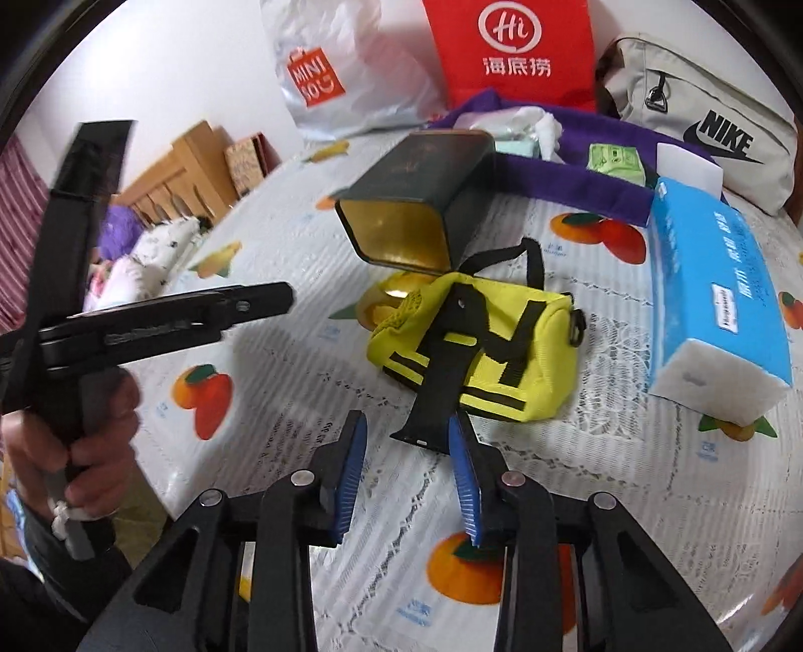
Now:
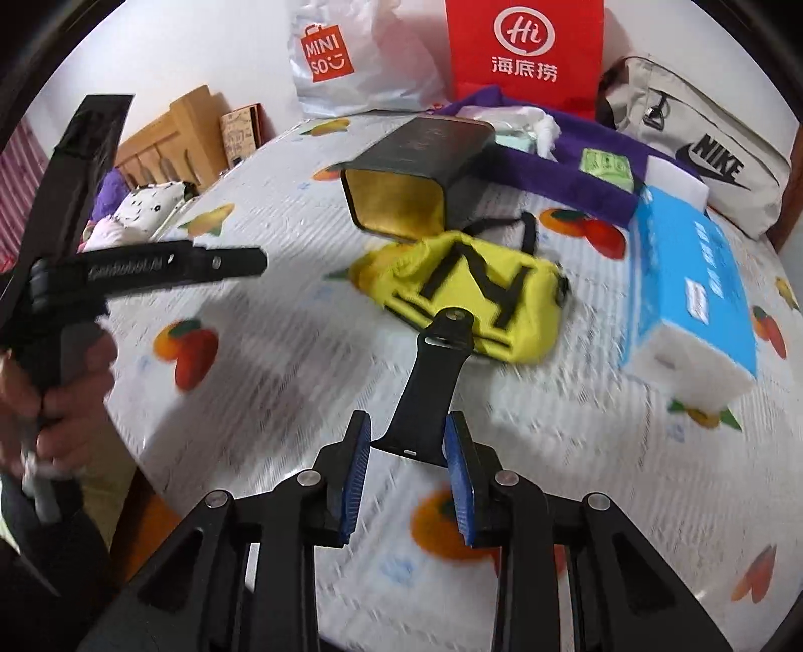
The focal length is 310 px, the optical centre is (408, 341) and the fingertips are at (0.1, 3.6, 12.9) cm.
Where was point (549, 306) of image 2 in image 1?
[563, 349]
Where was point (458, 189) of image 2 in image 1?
[459, 207]
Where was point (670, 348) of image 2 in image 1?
[699, 365]
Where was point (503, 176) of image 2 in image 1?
[508, 185]
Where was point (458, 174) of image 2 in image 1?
[455, 194]
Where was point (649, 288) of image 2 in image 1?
[673, 298]
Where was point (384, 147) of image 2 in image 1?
[377, 173]
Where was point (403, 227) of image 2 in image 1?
[407, 255]
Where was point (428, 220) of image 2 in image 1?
[430, 245]
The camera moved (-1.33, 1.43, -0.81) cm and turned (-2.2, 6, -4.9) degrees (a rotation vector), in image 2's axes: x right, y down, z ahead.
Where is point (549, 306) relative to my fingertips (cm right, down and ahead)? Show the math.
Same point in image 1: (563, 349)
Lens distortion: too large to triangulate
Depth by eye ≈ 15.9 cm
Right of the camera ≈ 7.9 cm
Down from the camera ≈ -1.9 cm
From the fingertips = (right, down, depth) - fingertips = (7.9, -1.9, 15.9) - (0.1, 3.6, 12.9) = (7.8, -5.5, 3.0) cm
Would closing now pinch that exact spot? no
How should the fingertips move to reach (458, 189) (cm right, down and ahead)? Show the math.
Same point in image 1: (459, 207)
Lens distortion: small
Without the rotation = (459, 207) rotated by (2.2, -6, 4.9) degrees = (438, 198)
Parallax in x = 438 - 458 = -20 px
Pixels from centre = 438 - 408 = 30 px
Depth = (focal length · move right - pixels from centre · move ahead) / parallax = (310 · (-1.33) - 30 · (-0.81)) / (-20) = (-412.3 - (-24.3)) / (-20) = -388 / (-20) = 19.4 cm
Right of the camera ≈ 3.5 cm
Down from the camera ≈ -10.5 cm
From the fingertips = (right, down, depth) - fingertips = (3.5, -10.5, 19.4) - (0.1, 3.6, 12.9) = (3.4, -14.1, 6.5) cm
Would closing now pinch that exact spot? no
